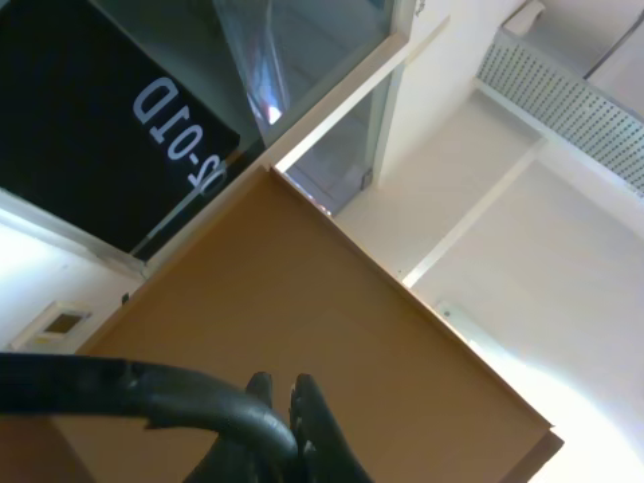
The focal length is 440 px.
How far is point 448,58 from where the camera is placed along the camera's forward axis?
1.538 metres

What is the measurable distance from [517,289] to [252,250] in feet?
5.619

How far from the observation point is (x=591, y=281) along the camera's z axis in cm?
229.4

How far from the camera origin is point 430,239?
2.114 meters

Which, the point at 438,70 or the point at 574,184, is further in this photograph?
the point at 574,184

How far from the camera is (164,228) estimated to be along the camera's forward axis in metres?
1.019

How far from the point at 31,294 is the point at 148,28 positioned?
1.649 ft

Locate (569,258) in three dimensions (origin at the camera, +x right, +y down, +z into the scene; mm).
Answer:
(1263, 86, 2315)

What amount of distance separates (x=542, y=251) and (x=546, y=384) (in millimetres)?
659

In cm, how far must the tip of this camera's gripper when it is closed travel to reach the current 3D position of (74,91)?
65.6

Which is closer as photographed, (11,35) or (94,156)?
(11,35)

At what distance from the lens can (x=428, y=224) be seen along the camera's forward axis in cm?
212.5

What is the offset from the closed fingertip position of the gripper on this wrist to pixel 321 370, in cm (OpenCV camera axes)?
(0.5, 24.6, 85.0)

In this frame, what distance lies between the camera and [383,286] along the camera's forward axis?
97.1 cm

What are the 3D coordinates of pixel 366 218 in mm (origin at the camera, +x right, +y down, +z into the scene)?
(210, -112, 2105)

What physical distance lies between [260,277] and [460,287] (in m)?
1.529

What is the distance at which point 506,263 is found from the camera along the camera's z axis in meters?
2.305

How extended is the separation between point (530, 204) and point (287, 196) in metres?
1.760

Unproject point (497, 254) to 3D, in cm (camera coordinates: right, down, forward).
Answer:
(89.8, 6.6, 231.3)

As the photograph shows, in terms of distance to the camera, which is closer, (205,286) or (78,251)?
(78,251)

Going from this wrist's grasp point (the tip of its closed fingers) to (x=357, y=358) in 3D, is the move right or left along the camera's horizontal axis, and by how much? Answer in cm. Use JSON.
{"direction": "right", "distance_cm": 8.2}

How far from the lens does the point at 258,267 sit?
3.359 ft

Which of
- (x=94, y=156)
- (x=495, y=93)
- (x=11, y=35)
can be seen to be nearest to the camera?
(x=11, y=35)

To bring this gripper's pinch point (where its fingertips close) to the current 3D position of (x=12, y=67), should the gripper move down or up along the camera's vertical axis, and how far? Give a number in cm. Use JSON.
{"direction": "up", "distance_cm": 25.0}

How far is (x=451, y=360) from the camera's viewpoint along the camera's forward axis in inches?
35.79

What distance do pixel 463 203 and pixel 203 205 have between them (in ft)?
4.807

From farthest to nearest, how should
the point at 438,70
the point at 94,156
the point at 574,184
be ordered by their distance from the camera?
the point at 574,184, the point at 438,70, the point at 94,156
